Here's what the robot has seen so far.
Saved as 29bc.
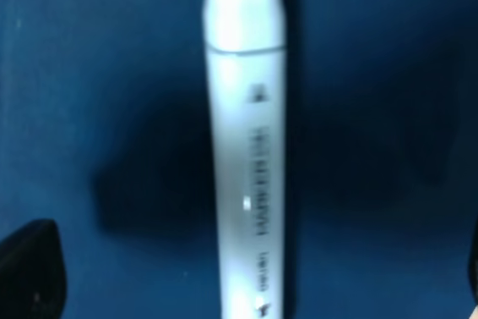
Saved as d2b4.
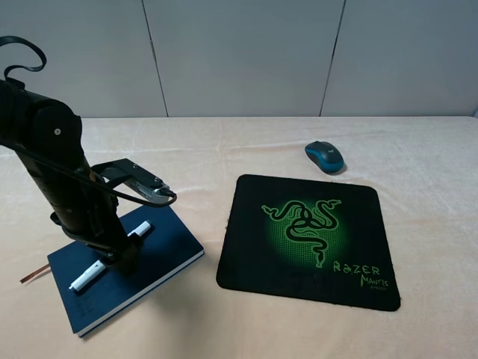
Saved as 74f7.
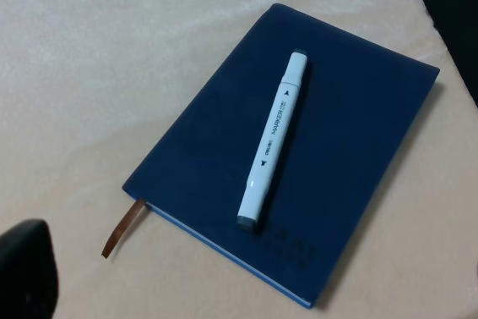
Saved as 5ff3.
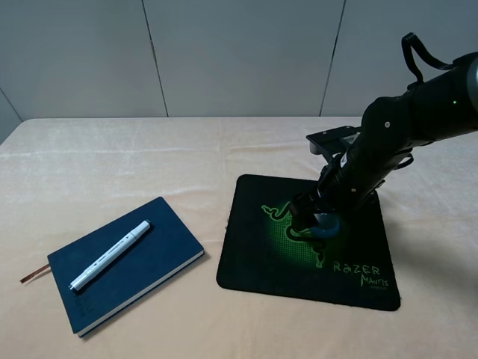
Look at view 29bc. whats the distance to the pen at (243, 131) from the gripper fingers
My estimate: 1.2 in.
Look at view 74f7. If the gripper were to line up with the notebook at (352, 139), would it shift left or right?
I'm going with right.
